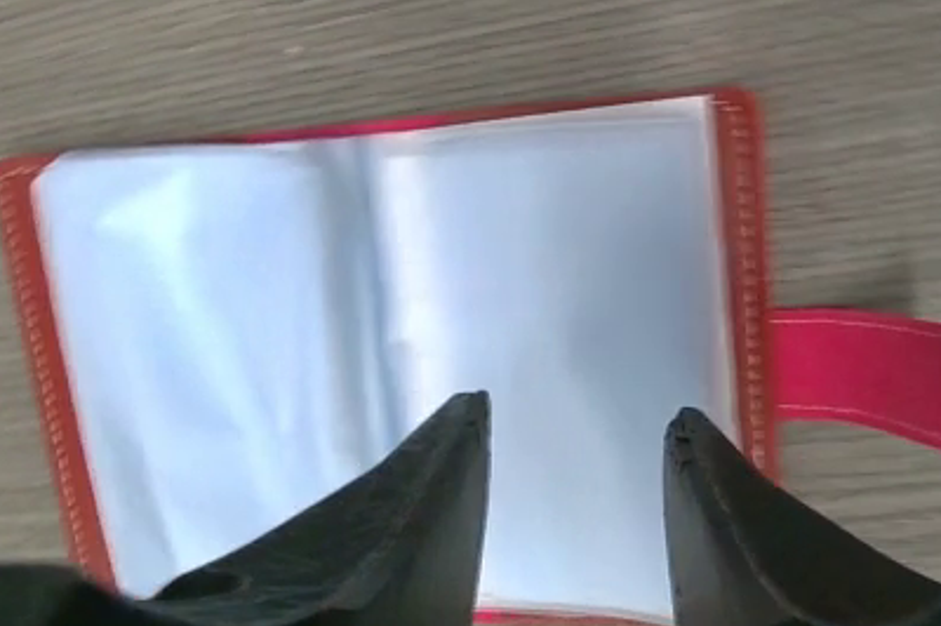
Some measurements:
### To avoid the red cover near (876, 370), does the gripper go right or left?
Left

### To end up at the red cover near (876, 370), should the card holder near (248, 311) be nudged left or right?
Right

